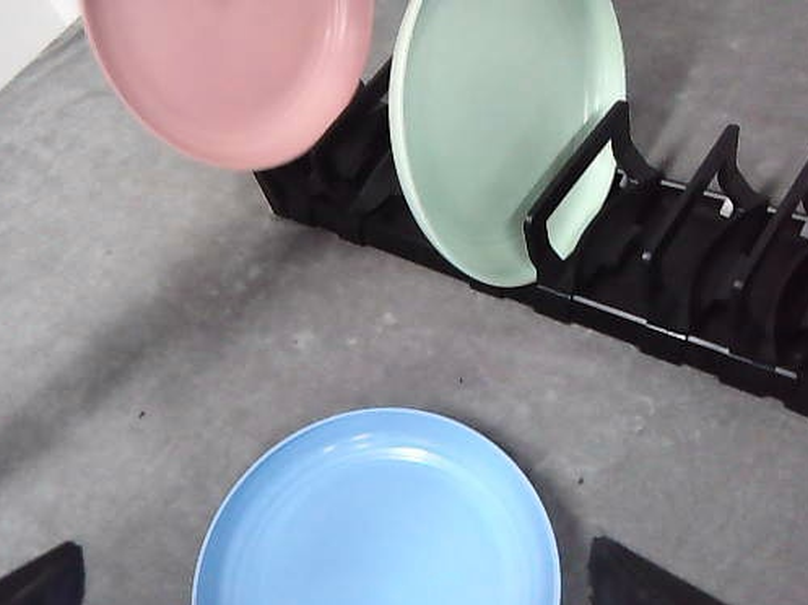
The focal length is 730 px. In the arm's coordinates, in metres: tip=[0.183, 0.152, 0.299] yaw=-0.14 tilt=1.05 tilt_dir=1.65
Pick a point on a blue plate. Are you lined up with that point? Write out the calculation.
Blue plate: pixel (376, 591)
Spot straight below the gripper: below the picture
Offset right in the picture ≈ -0.070 m
Offset up in the picture ≈ 0.097 m
Picture right, in the arm's axes = (cos(yaw), sin(yaw)) = (cos(-0.14), sin(-0.14)) = (0.990, -0.140)
Picture up, in the arm's axes = (-sin(yaw), cos(yaw)) = (0.140, 0.990)
Move = offset right × picture right + offset up × picture up = -0.070 × (0.990, -0.140) + 0.097 × (0.140, 0.990) = (-0.056, 0.106) m
New position = tip + move = (0.183, 0.152) + (-0.056, 0.106) = (0.127, 0.258) m
Length of the move = √((-0.056)² + 0.106²) = 0.120 m
Lined up (within 0.02 m)? 0.120 ≥ 0.02, so no
